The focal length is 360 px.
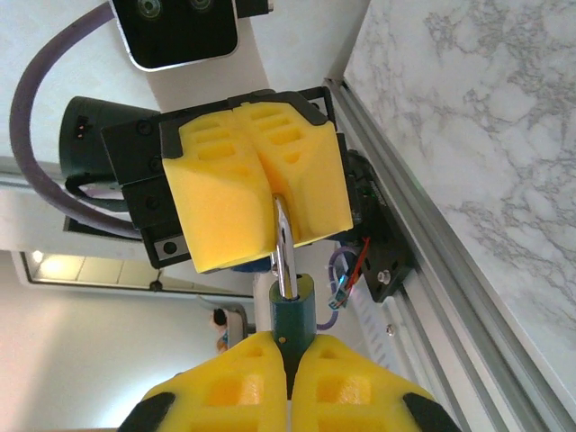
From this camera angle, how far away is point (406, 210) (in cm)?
34.7

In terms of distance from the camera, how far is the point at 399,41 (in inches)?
15.24

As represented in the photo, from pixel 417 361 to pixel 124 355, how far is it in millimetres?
2900

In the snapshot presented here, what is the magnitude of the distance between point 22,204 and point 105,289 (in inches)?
55.52

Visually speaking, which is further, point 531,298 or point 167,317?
point 167,317

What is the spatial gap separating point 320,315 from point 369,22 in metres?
0.408

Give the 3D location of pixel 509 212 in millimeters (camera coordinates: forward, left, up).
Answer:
(229, -144, 4)

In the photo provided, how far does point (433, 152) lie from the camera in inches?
12.23

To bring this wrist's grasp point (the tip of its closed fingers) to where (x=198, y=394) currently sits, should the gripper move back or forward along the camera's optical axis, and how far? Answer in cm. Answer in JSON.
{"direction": "back", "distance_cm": 2.9}

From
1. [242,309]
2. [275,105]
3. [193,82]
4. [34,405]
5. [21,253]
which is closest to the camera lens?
[275,105]

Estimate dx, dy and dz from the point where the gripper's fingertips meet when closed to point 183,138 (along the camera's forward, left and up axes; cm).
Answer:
(1.7, 3.3, 6.1)

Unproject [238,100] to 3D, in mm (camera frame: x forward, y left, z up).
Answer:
(141, 19, 47)

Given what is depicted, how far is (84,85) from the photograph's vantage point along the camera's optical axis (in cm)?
56.3

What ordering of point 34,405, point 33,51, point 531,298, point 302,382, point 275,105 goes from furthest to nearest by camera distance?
1. point 34,405
2. point 33,51
3. point 531,298
4. point 275,105
5. point 302,382

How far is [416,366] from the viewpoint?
0.977ft

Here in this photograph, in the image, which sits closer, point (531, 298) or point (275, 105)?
point (275, 105)

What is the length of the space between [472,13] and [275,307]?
31.2 cm

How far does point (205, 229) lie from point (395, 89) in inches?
13.89

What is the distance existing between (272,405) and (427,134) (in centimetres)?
31.2

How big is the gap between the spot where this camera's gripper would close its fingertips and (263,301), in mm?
760

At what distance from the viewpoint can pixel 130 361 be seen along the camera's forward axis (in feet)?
8.770

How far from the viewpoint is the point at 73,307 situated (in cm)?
281.7

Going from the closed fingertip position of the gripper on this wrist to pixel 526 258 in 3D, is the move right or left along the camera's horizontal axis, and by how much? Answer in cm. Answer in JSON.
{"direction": "right", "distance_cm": 14.5}

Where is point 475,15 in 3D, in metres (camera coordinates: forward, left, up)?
(0.280, -0.150, 0.162)

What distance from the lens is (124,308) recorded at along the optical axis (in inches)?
114.54

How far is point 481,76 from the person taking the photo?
267 mm
